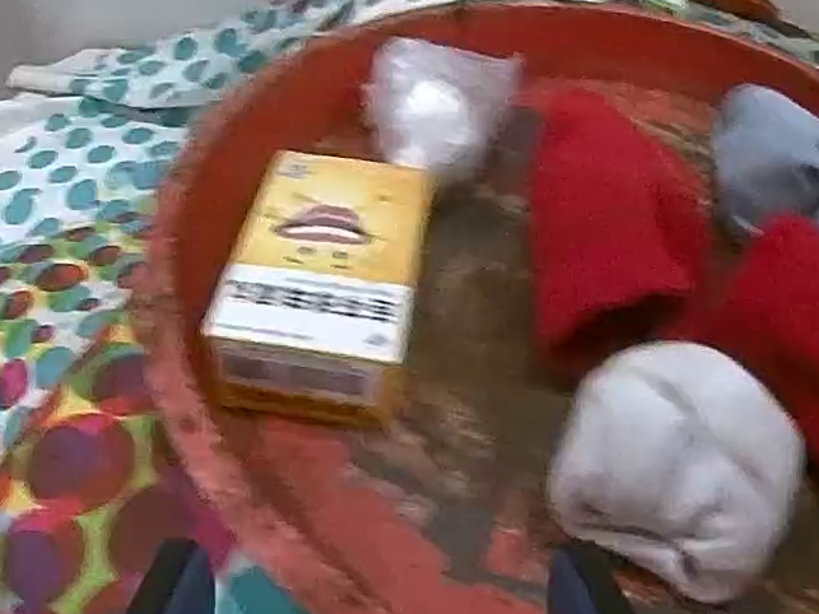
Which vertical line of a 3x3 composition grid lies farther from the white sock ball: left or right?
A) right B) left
B
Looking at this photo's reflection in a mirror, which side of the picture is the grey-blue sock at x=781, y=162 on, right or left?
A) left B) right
A
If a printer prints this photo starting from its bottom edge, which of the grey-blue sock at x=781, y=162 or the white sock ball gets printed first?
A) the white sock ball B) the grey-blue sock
A
